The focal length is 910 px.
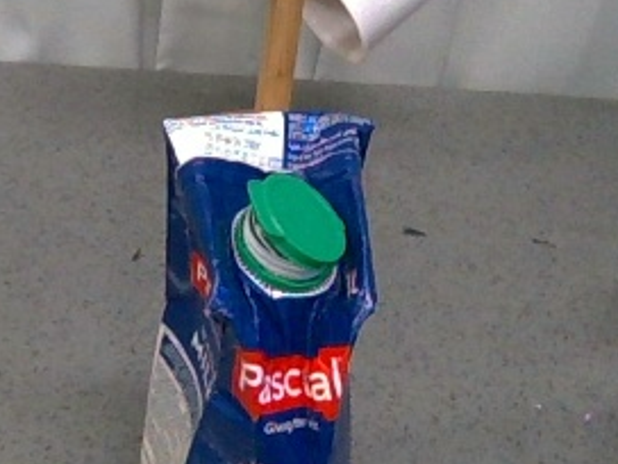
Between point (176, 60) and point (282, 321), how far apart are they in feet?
1.566

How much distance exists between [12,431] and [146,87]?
33.0 centimetres

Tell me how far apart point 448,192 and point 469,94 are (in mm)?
141

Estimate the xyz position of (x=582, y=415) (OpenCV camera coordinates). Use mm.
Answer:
(134, 90, 484)

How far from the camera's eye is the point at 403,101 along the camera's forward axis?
71.0cm

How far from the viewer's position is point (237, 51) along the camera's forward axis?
27.46 inches

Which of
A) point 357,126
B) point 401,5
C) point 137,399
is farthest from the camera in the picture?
point 401,5

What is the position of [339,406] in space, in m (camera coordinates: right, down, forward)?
(0.008, 0.048, 0.260)

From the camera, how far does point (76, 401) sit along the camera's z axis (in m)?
0.434

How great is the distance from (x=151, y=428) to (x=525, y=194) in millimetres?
356

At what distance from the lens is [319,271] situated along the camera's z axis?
10.01 inches

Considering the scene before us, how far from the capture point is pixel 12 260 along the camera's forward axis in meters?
0.505

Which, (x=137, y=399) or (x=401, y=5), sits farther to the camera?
(x=401, y=5)

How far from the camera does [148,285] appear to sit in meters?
0.506

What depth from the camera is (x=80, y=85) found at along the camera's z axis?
26.12 inches

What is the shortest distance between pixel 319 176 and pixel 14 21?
476 millimetres

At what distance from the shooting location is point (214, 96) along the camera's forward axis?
0.677 metres

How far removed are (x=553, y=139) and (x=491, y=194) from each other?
0.326ft

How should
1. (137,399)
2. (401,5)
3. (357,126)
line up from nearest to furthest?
1. (357,126)
2. (137,399)
3. (401,5)

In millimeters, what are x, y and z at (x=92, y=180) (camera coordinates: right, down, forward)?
(-140, -33, 574)

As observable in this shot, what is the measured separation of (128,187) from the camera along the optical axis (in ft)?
1.887

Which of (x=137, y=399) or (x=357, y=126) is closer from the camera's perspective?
(x=357, y=126)
